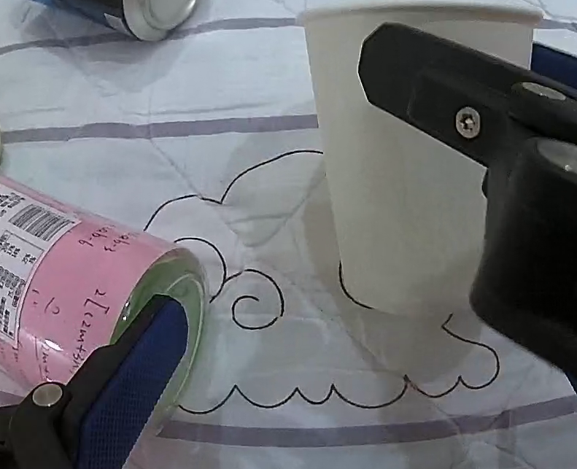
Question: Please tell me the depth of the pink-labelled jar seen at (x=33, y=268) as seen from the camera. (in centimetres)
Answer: Approximately 11.4 centimetres

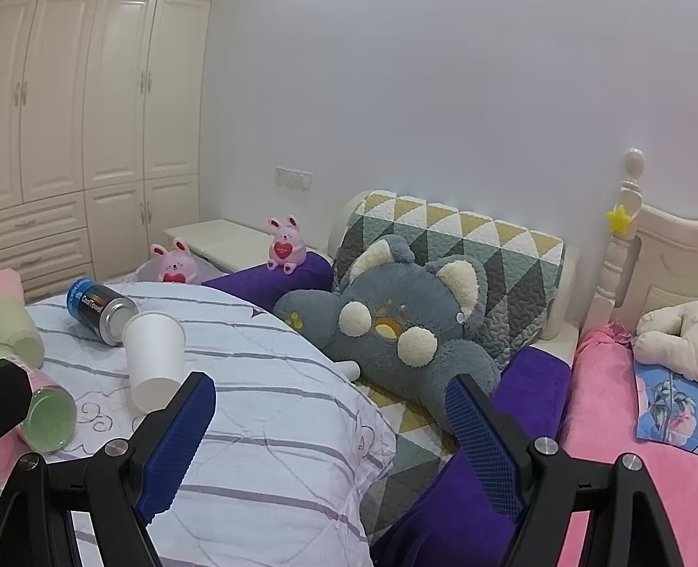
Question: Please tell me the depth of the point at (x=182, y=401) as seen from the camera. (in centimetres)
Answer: Approximately 8.9 centimetres

